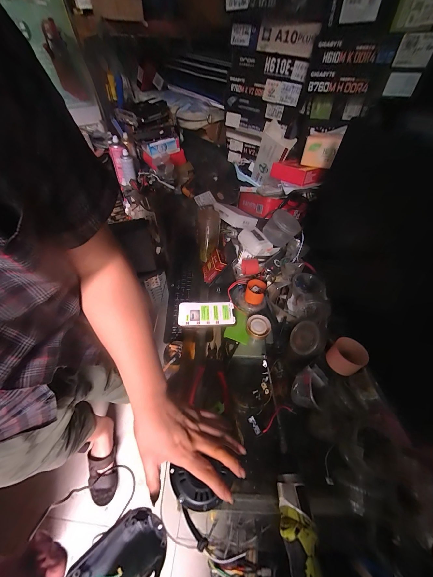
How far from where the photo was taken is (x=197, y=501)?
0.333m

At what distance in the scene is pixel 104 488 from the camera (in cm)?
99.0

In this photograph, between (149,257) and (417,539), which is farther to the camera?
(149,257)

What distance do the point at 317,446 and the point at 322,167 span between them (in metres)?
0.704

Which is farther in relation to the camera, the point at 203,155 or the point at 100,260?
the point at 203,155

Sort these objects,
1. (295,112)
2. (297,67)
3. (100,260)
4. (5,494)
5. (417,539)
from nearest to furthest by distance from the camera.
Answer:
(100,260) < (417,539) < (297,67) < (295,112) < (5,494)

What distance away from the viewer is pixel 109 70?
2.986ft

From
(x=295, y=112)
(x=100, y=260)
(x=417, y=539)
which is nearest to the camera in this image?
(x=100, y=260)

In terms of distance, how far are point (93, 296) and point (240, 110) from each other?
82.8 cm

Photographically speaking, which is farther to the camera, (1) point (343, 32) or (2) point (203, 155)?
(2) point (203, 155)

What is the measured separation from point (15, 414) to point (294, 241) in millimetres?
728

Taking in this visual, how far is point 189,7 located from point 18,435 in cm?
127.5

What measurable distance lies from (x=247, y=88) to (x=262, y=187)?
12.57 inches

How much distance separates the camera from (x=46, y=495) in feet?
2.924

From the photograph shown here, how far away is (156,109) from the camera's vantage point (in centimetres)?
83.7

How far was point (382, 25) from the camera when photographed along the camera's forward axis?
385mm

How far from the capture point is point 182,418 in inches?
13.45

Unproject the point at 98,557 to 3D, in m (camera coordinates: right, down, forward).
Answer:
(-0.152, 0.346, 0.284)

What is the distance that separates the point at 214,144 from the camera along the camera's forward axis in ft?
3.199

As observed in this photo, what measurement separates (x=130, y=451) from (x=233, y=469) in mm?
1015

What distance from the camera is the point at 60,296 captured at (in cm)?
30.0

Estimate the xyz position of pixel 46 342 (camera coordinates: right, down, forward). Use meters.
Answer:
(-0.230, 0.072, 0.298)

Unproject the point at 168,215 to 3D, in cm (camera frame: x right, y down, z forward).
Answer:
(-22.7, -35.2, 105.6)
